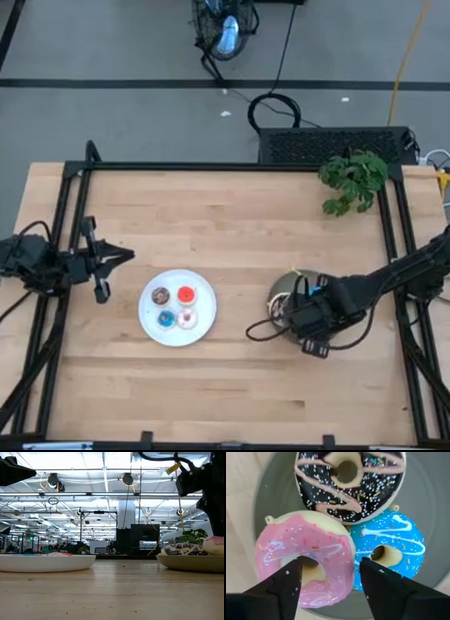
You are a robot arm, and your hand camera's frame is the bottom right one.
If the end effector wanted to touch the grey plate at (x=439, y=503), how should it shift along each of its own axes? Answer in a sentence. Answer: The move is 11.8 centimetres to the right, 3.4 centimetres up and 6.3 centimetres forward.
